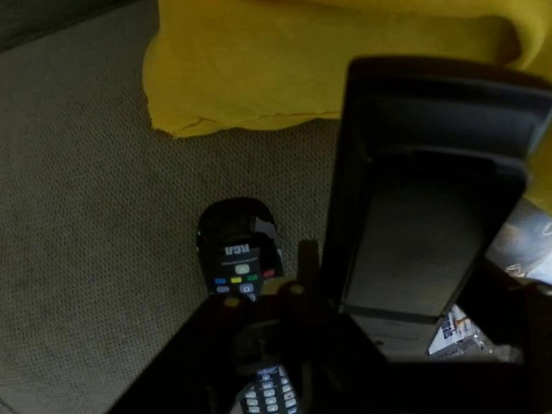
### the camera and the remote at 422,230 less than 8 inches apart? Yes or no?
Yes

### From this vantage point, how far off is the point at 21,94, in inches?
14.2 inches

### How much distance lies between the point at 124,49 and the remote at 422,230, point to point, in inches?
12.5 inches

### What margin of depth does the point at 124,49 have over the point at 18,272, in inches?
2.0 inches

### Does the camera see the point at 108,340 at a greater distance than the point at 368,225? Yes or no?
Yes

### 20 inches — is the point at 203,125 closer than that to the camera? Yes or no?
Yes

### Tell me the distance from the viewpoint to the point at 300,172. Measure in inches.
10.8 inches

